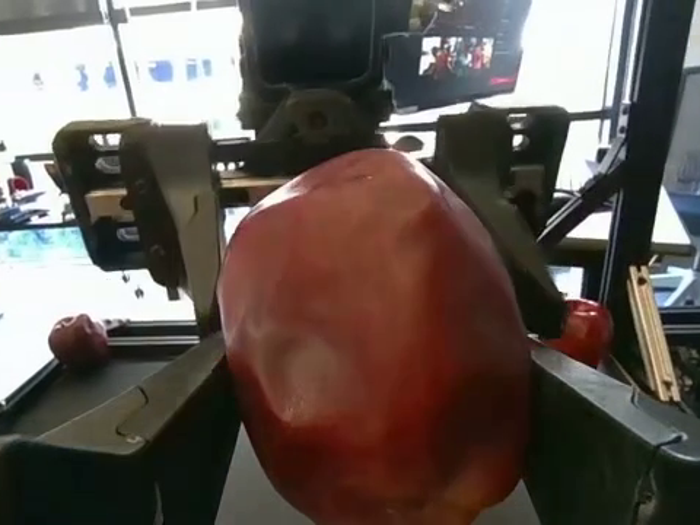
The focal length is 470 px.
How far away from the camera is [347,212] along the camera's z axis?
0.084m

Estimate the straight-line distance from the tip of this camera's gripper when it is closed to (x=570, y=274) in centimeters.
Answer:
76.5

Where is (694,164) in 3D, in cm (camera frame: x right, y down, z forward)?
(176.7, -50.5, 247.1)

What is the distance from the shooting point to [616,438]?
2.57 inches

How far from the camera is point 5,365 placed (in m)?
2.334

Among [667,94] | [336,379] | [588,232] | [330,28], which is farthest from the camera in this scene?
[588,232]

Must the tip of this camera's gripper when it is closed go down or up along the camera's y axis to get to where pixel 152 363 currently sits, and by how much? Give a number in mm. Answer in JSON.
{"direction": "down", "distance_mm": 116}

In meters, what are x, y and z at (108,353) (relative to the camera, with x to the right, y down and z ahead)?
(-0.335, 0.127, 0.639)

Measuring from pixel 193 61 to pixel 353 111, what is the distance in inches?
135.22

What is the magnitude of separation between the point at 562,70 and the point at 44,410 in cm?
336.9

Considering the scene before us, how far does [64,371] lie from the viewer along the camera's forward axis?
0.616m

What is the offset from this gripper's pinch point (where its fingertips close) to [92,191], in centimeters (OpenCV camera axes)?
(-9.8, -4.5, 5.5)

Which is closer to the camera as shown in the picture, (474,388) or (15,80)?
(474,388)

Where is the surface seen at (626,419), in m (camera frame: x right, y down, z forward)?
(0.038, 0.022, 0.066)

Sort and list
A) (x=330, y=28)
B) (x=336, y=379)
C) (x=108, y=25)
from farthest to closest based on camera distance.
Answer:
(x=108, y=25) → (x=330, y=28) → (x=336, y=379)

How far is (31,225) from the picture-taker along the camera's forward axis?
1.841 m

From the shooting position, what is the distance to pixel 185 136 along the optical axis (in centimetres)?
15.5

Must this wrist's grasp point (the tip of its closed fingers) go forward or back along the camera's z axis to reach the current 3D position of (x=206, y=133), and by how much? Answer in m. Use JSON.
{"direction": "forward", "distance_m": 0.047}

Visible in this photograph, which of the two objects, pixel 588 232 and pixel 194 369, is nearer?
pixel 194 369

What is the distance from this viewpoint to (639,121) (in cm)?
50.3

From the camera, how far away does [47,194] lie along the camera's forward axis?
2250 mm

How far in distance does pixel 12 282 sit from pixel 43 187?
1.325 metres

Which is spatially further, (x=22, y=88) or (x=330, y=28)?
(x=22, y=88)

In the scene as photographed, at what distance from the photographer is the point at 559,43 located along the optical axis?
9.904 feet

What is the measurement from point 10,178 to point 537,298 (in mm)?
2842

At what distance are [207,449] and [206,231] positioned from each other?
2.88 inches

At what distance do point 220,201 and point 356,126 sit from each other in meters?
0.056
